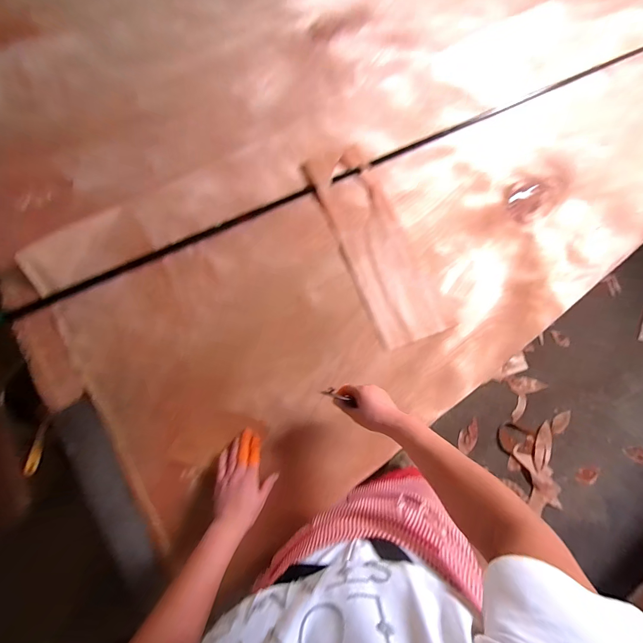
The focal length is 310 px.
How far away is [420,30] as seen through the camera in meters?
0.912

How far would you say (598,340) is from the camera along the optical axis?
144.1 cm

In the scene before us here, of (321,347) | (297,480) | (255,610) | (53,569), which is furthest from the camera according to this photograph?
(53,569)

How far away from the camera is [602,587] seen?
3.707ft

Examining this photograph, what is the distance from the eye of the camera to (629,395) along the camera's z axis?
53.60 inches

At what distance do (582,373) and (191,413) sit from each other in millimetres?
1641

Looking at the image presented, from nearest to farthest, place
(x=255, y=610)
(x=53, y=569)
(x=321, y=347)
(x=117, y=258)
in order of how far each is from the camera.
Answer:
(x=255, y=610), (x=321, y=347), (x=117, y=258), (x=53, y=569)

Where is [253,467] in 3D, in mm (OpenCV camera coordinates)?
(-125, 266, 565)

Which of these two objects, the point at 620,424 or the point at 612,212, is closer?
the point at 612,212

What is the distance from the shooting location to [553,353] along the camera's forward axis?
1.429 metres

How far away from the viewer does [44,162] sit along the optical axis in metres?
0.721

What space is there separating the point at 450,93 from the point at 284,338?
798 mm

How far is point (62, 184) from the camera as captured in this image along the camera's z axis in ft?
2.459

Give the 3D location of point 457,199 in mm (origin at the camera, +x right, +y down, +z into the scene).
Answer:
(326, -294, 747)

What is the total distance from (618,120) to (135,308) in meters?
1.307

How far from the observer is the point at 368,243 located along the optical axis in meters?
0.717

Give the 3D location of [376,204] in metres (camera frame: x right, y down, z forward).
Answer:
(0.130, -0.277, 0.736)

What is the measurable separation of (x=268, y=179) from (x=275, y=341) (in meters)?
0.396

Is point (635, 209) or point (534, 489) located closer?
point (635, 209)

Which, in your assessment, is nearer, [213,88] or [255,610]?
[255,610]

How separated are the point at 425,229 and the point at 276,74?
0.600m

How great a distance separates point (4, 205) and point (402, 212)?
85.1 centimetres

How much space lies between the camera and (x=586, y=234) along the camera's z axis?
0.760m
